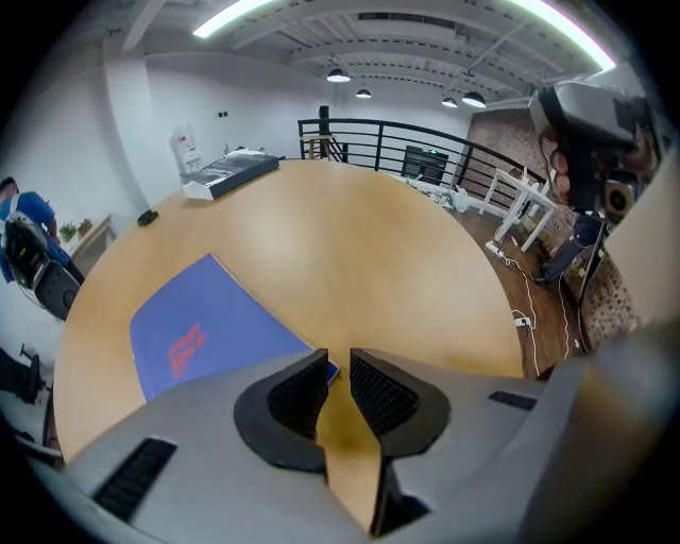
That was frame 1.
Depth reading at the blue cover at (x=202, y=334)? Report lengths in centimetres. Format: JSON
{"estimate_cm": 11.3}
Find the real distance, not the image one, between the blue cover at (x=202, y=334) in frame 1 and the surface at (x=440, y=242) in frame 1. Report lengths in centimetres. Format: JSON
{"estimate_cm": 30.1}
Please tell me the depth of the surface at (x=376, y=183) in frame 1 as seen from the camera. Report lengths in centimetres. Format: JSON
{"estimate_cm": 36.0}
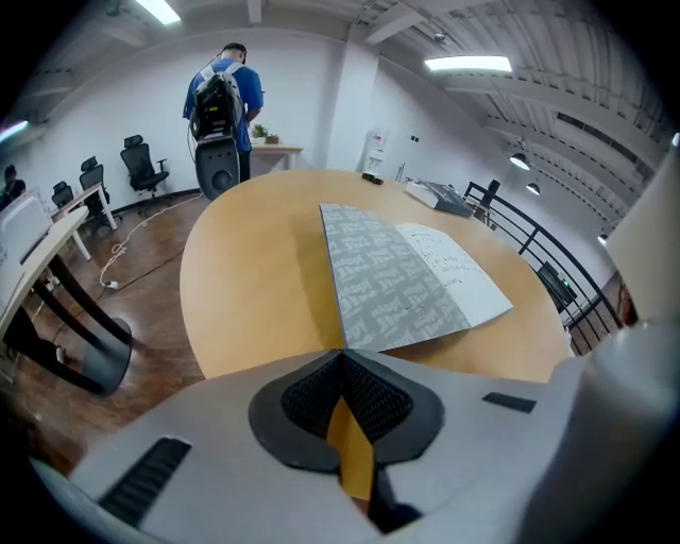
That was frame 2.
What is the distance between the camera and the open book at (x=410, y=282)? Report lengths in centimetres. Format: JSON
{"estimate_cm": 15.2}
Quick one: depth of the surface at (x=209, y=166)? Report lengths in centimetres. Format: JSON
{"estimate_cm": 77.4}
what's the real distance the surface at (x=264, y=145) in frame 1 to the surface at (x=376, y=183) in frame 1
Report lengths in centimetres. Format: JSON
{"estimate_cm": 425.5}
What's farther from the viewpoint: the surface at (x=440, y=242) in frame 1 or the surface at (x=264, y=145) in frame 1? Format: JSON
{"estimate": "surface at (x=264, y=145) in frame 1"}
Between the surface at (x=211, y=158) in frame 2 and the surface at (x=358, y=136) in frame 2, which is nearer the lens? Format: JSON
{"estimate": "surface at (x=211, y=158) in frame 2"}
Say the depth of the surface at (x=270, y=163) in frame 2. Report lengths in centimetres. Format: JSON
{"estimate_cm": 224.6}
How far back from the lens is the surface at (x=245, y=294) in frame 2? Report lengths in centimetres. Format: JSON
{"estimate_cm": 14.0}
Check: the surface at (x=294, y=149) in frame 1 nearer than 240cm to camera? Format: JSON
{"estimate": false}
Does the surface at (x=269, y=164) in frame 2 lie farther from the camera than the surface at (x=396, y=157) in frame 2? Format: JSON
{"estimate": false}
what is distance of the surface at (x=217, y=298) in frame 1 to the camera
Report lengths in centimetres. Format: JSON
{"estimate_cm": 13.8}
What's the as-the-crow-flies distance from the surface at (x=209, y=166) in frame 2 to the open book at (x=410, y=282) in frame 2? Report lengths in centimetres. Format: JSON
{"estimate_cm": 134.1}
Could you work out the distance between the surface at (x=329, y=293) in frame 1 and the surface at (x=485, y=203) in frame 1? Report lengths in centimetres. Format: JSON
{"estimate_cm": 328.1}
